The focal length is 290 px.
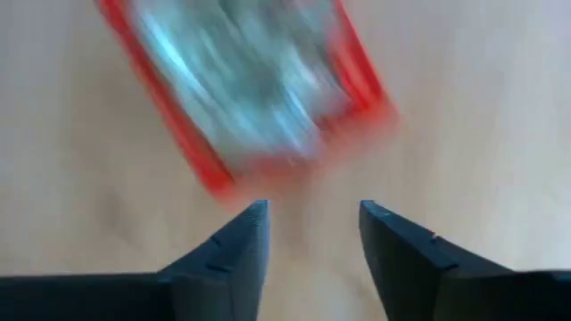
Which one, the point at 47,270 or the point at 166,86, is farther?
the point at 47,270

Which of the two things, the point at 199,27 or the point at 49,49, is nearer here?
the point at 199,27

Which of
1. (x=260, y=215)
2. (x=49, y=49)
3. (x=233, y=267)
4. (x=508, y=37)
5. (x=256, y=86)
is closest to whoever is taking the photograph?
(x=233, y=267)

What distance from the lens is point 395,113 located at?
21.0 centimetres

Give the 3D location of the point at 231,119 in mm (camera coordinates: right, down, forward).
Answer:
(-36, -26, 178)

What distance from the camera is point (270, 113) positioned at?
17.8 centimetres

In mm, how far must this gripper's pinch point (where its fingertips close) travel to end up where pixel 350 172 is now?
111

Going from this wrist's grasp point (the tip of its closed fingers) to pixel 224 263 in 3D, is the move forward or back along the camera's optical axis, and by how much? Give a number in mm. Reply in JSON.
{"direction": "back", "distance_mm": 48}

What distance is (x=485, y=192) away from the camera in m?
0.206

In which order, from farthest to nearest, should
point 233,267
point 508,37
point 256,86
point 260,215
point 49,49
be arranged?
point 49,49 > point 508,37 > point 256,86 > point 260,215 > point 233,267

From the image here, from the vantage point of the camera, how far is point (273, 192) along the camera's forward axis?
0.723 feet

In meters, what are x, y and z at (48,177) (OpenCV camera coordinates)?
(-0.199, 0.014, 0.236)

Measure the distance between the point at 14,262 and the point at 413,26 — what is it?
0.371 meters

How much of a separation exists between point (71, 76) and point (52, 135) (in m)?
0.051

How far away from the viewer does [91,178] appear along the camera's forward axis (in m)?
0.233

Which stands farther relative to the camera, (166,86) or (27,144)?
(27,144)

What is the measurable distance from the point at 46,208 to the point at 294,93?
0.748 ft

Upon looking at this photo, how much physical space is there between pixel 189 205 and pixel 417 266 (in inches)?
7.62

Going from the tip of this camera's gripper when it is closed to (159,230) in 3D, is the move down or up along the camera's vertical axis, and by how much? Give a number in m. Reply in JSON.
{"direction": "down", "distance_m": 0.037}

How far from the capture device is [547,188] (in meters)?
0.202

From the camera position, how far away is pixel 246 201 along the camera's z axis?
223 millimetres

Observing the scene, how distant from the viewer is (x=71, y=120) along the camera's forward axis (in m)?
0.232

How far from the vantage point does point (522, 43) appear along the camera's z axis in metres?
0.199

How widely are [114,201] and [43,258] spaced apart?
0.082 meters

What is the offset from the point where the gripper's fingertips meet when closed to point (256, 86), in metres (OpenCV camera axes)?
(-0.031, -0.064, 0.069)

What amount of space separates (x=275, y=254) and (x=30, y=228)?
0.679ft

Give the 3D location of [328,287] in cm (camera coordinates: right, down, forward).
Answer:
(3.0, 9.6, 22.0)
